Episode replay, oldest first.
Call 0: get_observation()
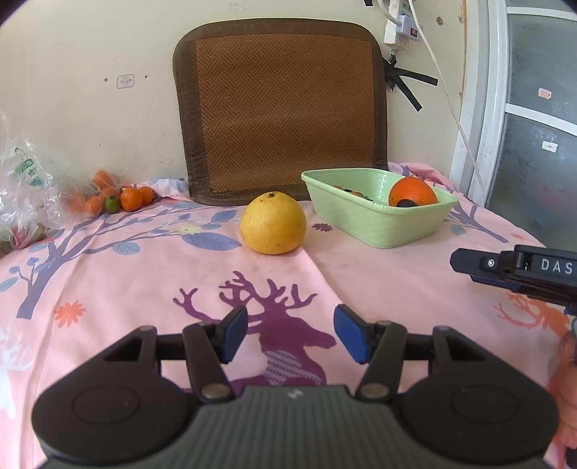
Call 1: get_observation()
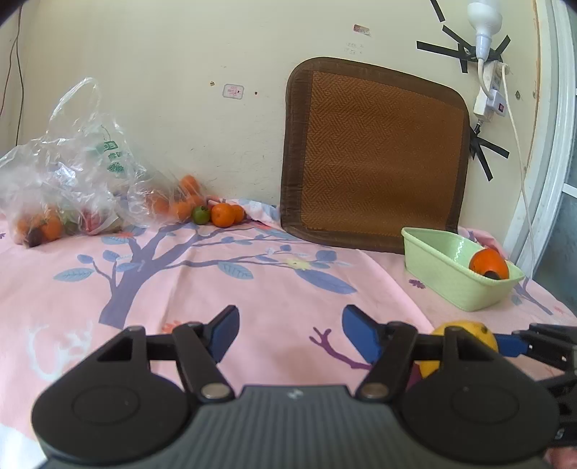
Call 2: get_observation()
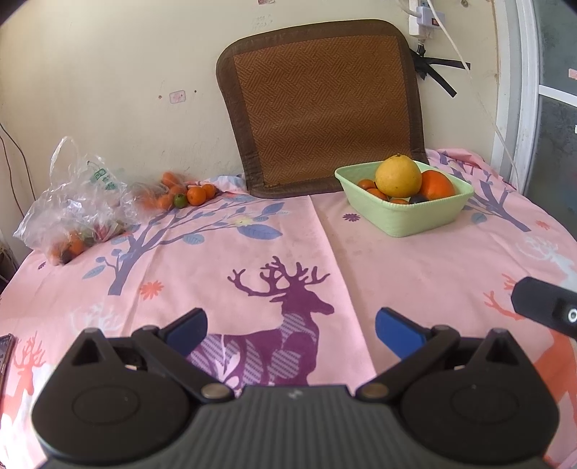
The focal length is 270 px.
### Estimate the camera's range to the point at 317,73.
16.9 inches from the camera.

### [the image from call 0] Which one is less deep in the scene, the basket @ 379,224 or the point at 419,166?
Closer: the basket @ 379,224

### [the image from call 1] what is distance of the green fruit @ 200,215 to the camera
Maybe 15.1 inches.

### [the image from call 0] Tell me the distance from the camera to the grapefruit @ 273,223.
Approximately 9.4 inches.

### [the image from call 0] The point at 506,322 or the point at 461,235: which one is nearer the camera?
The point at 506,322 is nearer the lens.

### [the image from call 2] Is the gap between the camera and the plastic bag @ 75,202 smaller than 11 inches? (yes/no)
No

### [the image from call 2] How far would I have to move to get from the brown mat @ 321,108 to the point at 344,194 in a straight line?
Roughly 7.2 inches.

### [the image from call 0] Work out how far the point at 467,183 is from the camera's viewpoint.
Maybe 23.4 inches.

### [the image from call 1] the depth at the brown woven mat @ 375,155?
17.7 inches or so.

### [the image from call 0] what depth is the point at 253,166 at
About 18.2 inches.

